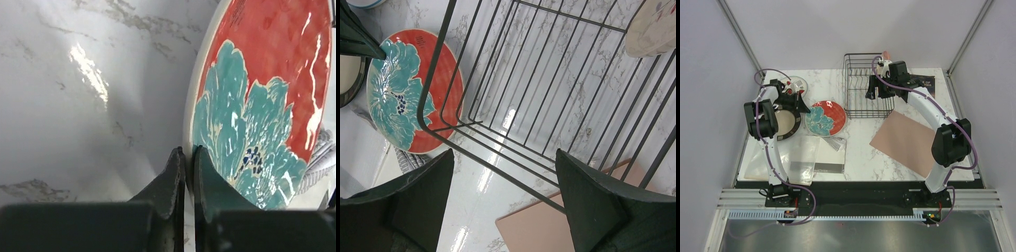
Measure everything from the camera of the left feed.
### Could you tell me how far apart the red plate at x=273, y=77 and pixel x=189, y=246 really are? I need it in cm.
17.2cm

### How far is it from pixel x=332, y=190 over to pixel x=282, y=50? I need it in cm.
35.2cm

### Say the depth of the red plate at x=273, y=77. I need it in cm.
21.5cm

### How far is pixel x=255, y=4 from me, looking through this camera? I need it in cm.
16.8cm

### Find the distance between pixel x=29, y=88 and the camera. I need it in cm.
11.6cm

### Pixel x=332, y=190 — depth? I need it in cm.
45.0cm

